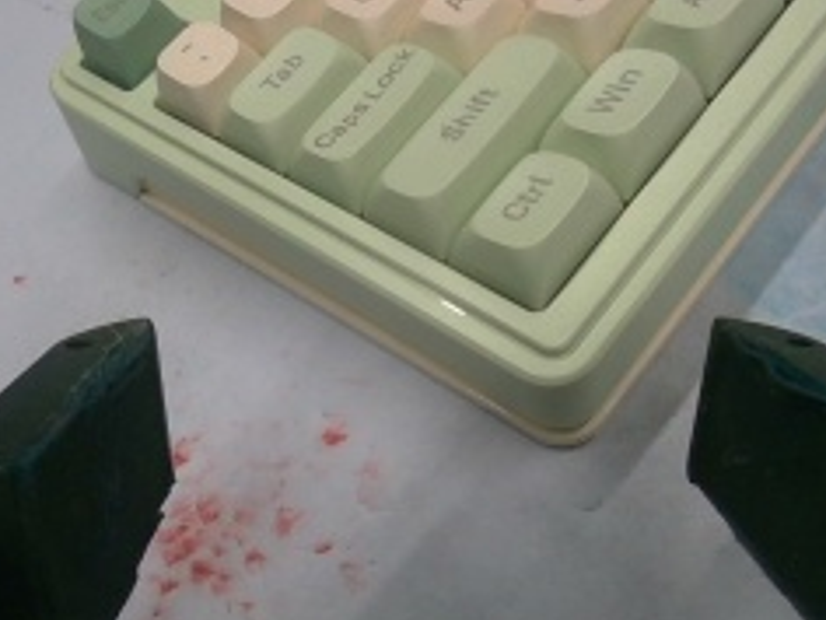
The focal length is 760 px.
Q1. How far does the camera sit from the Ctrl key located at <547, 211>?
A1. Around 0.112m.

Q2. Could a parallel gripper set to 0.012m close around the Ctrl key located at <547, 211>?
A2. Nope.

